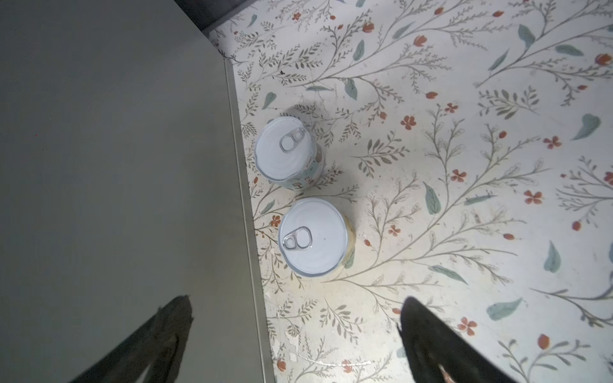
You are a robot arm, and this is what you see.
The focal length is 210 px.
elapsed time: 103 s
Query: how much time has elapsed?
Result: 103 s
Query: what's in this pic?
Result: Two pull-tab cans stand on a white surface with a floral print, next to a plain grey area, with dark gripper fingers at the bottom edge.
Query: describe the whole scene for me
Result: A wrist or gripper camera looks down on a white surface printed with leafy branches and orange-red flowers. Two cans with pale lids and ring pulls stand near its left edge, beside a flat grey area. Two dark, blurry gripper fingers show at the bottom of the frame.
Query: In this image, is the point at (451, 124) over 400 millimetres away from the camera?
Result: no
